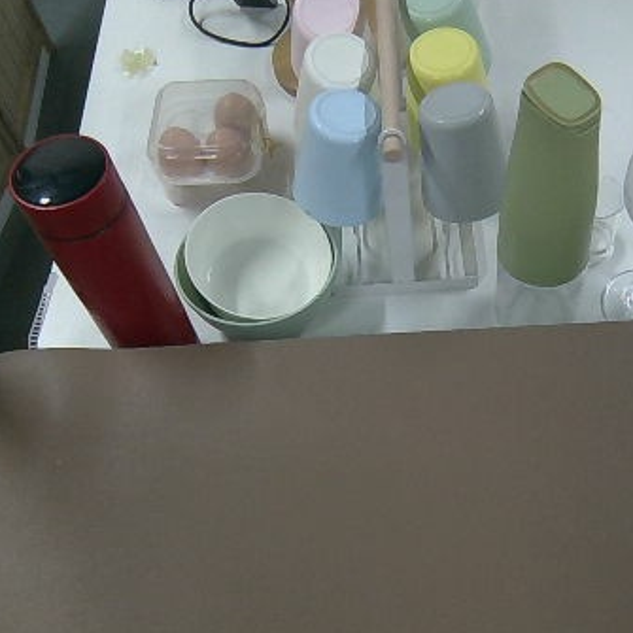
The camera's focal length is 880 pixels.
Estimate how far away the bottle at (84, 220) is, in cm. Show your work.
Physical size: about 15.6 cm
Opposite edges: (41, 140), (150, 344)
Apparent size = sqrt((150 - 41)^2 + (344 - 140)^2) = 231 px
Distance = focal length * physical size / apparent size = 880 * 15.6 / 231 = 59.4 cm
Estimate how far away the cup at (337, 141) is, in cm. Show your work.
Physical size: about 10.2 cm
Opposite edges: (337, 89), (337, 225)
Apparent size = 225 - 89 = 136 px
Distance = focal length * physical size / apparent size = 880 * 10.2 / 136 = 66.0 cm
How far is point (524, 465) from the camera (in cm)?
57.4
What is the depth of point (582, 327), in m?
0.623
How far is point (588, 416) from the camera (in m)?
0.589
